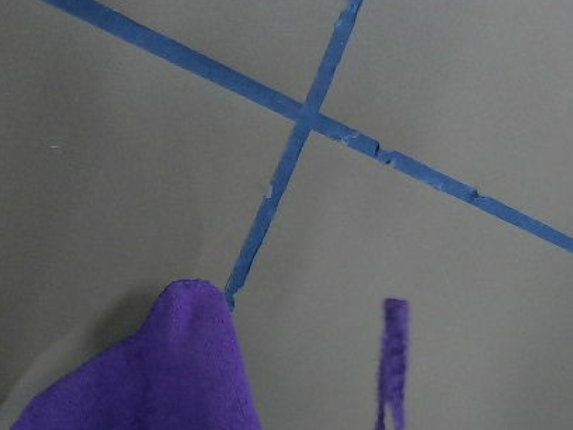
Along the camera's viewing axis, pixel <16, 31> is 28.5 cm out.
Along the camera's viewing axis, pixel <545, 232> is 44.1 cm out.
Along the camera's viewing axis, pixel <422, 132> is 38.0 cm out.
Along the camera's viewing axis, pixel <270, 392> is 38.2 cm out.
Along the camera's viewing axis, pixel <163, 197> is 32.8 cm out.
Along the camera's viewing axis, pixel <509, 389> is 46.7 cm out.
